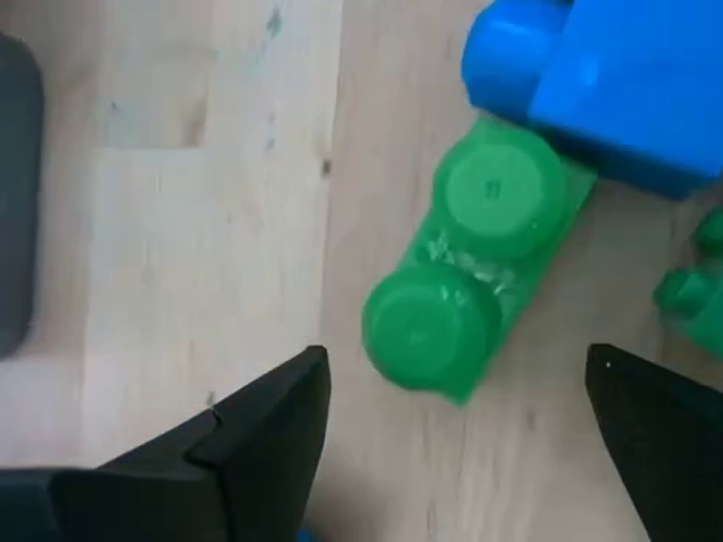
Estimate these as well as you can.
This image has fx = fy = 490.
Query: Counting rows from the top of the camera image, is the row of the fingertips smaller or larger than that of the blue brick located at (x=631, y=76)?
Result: Larger
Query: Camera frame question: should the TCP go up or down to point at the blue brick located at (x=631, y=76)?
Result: Up
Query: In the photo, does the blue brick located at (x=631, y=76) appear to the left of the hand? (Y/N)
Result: N
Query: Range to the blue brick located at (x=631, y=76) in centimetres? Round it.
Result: Around 10 centimeters
